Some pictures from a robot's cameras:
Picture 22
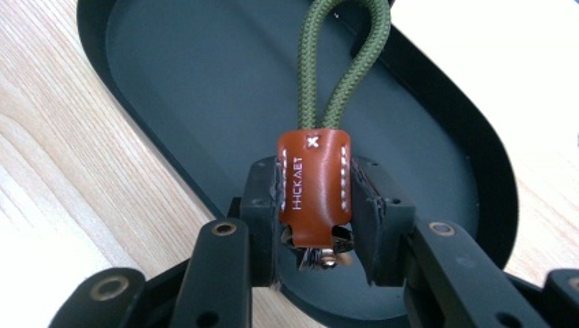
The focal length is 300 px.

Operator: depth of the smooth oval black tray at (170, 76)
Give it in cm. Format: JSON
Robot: {"answer_cm": 19.6}
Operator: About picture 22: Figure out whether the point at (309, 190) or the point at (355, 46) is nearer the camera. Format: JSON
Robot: {"answer": "point at (309, 190)"}
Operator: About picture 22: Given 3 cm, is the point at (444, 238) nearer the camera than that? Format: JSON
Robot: {"answer": false}
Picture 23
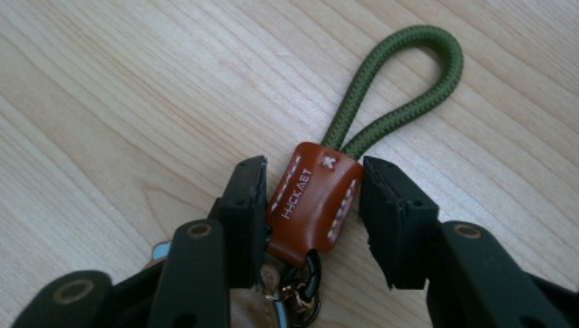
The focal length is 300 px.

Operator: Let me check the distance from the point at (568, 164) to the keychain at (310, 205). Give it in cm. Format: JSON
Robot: {"answer_cm": 10.2}
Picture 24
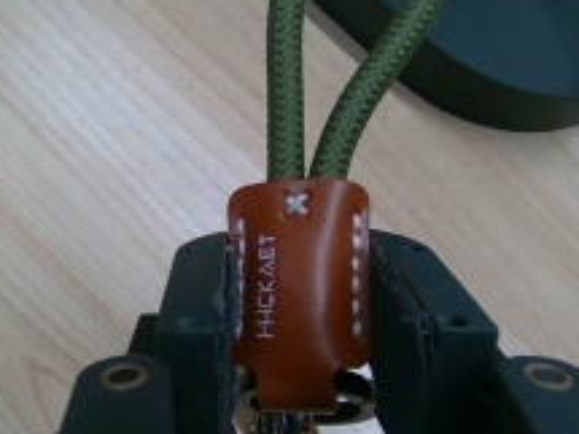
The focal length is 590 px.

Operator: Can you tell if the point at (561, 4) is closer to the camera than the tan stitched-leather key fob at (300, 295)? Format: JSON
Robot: {"answer": false}
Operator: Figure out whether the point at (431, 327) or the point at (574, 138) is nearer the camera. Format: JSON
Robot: {"answer": "point at (431, 327)"}
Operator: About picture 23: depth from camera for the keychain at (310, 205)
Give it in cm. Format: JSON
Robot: {"answer_cm": 9.5}
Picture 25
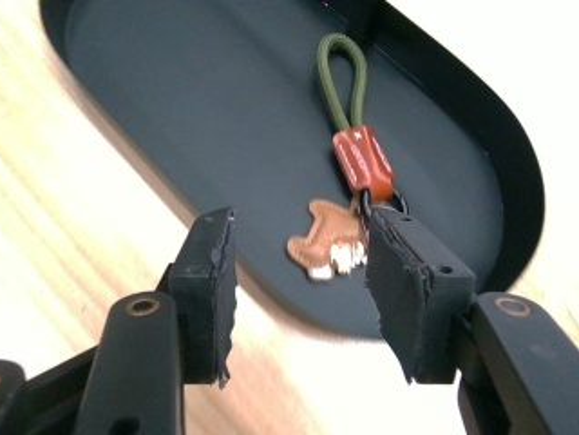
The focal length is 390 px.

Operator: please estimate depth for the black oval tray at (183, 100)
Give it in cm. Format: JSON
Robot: {"answer_cm": 22.0}
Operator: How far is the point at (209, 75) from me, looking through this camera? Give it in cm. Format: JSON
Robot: {"answer_cm": 22.7}
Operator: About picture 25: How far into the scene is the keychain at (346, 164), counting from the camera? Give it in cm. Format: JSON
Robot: {"answer_cm": 20.9}
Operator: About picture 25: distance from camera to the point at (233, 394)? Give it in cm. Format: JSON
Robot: {"answer_cm": 17.6}
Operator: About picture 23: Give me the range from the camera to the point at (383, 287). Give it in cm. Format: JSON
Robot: {"answer_cm": 10.7}
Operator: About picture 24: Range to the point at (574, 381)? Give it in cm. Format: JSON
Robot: {"answer_cm": 7.2}
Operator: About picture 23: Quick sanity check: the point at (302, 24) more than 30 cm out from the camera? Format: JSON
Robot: {"answer": false}
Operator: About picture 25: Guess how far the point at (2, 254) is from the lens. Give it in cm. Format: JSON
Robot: {"answer_cm": 18.4}
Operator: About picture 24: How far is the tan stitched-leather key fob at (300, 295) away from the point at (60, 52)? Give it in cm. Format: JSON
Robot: {"answer_cm": 18.7}
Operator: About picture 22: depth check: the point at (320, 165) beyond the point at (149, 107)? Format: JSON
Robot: {"answer": false}
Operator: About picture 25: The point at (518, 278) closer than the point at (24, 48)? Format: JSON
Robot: {"answer": true}
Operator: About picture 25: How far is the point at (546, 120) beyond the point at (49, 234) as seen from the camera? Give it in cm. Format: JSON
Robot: {"answer_cm": 5.0}
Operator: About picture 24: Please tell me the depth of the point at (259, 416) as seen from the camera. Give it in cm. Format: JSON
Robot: {"answer_cm": 9.3}
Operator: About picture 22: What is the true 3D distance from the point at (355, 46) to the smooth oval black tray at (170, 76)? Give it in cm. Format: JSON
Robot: {"answer_cm": 12.7}
